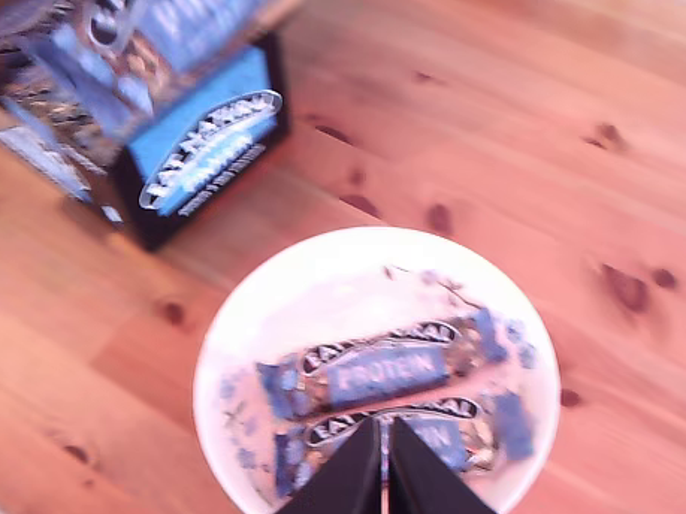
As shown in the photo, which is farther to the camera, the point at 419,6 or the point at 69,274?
the point at 419,6

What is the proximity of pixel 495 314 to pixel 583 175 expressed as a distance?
0.15 metres

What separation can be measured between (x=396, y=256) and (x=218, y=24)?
20.9cm

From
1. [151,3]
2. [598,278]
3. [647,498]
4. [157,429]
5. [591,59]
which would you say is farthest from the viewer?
[591,59]

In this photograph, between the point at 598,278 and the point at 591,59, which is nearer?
the point at 598,278

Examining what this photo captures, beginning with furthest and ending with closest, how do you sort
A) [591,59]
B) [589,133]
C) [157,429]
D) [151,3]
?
[591,59] → [589,133] → [157,429] → [151,3]

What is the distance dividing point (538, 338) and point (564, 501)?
88 millimetres

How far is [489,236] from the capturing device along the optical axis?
45.2 cm

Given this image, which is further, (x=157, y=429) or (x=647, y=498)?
(x=157, y=429)

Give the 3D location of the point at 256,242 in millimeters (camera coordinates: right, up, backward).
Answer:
(-58, 9, -457)

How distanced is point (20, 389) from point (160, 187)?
144 mm

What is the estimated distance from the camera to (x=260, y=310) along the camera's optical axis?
397mm

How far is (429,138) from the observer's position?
50.4 centimetres

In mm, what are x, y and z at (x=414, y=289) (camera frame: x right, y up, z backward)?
(44, -20, -416)

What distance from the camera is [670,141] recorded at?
0.49 metres

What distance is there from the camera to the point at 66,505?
0.36 meters

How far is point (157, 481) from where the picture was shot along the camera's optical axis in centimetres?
36.9

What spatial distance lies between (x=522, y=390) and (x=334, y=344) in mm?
108

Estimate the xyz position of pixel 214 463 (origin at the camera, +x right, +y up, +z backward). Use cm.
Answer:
(-6.4, -10.3, -33.6)

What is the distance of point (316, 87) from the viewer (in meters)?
0.54

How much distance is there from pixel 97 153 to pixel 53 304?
0.360 feet

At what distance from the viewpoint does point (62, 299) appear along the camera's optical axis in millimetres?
438

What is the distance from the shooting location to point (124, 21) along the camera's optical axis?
0.747 feet
